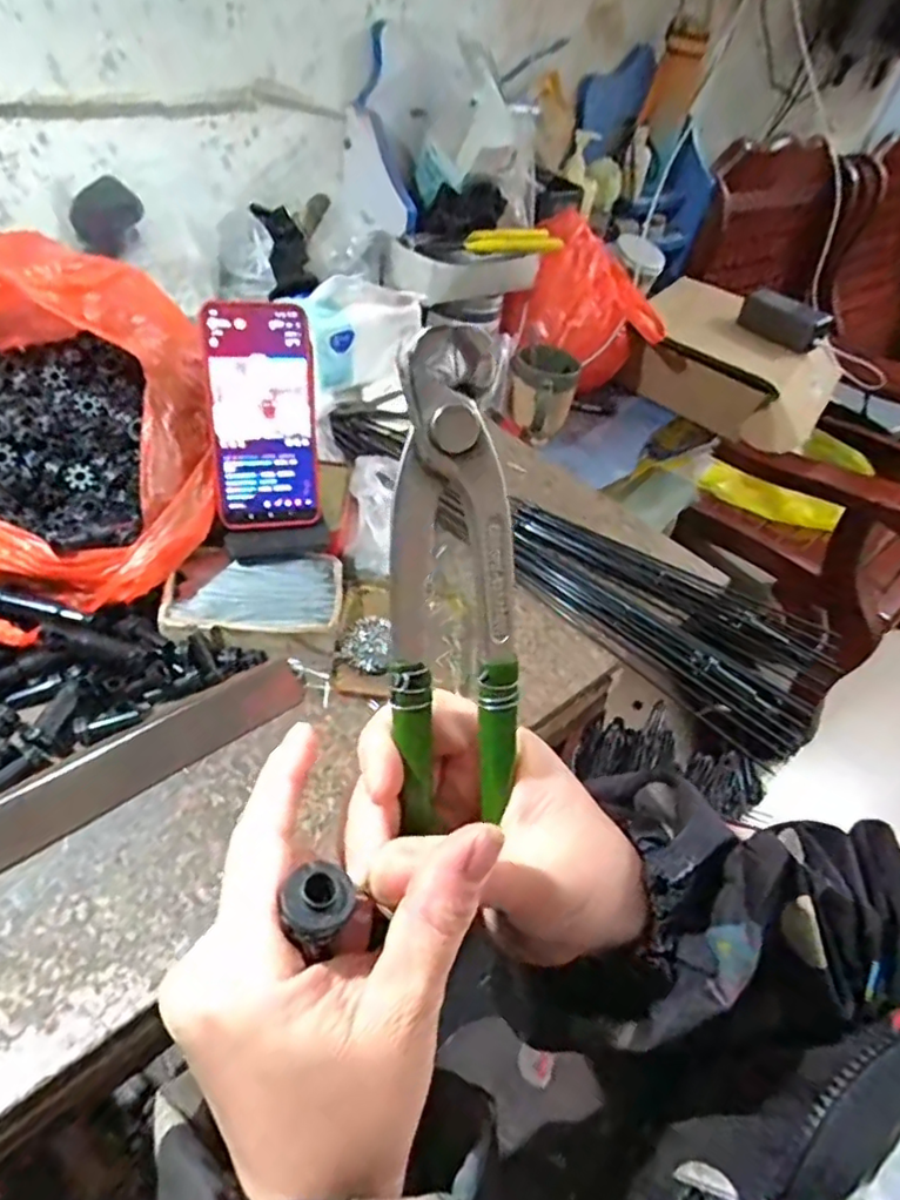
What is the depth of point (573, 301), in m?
0.869
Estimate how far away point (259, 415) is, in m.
0.517
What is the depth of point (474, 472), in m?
0.194
